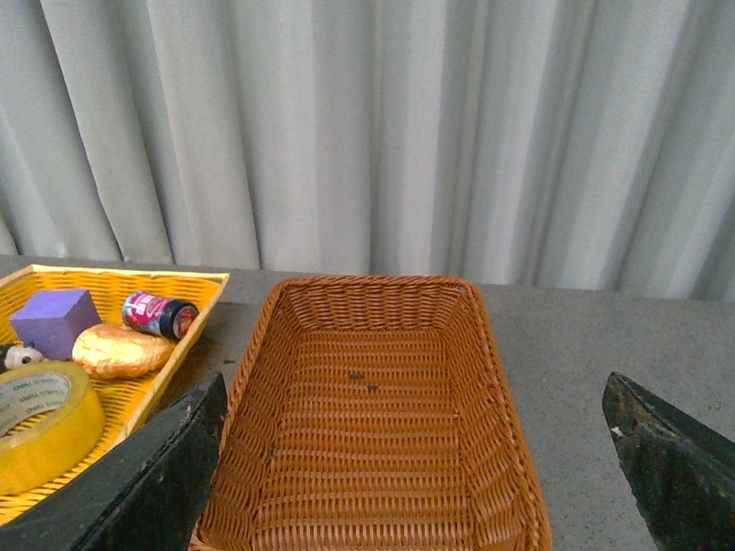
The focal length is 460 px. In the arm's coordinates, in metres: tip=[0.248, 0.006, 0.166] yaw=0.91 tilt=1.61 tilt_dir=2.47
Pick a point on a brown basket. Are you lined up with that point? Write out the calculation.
Brown basket: at (260, 379)
Where the gripper would land if lowered straight down: below the image
Error right in the image ≈ -0.116 m
Error up in the image ≈ 0.263 m
Image right, in the arm's axes = (cos(yaw), sin(yaw)) = (cos(0.91), sin(0.91)) = (0.614, 0.790)
Image up, in the arm's axes = (-sin(yaw), cos(yaw)) = (-0.790, 0.614)
Move = error right × image right + error up × image up = -0.116 × (0.614, 0.790) + 0.263 × (-0.790, 0.614) = (-0.279, 0.070) m
Target = tip + move = (0.248, 0.006) + (-0.279, 0.070) = (-0.031, 0.076) m
Distance to move = √((-0.279)² + 0.070²) = 0.288 m
Lined up (within 0.02 m)? 0.288 ≥ 0.02, so no
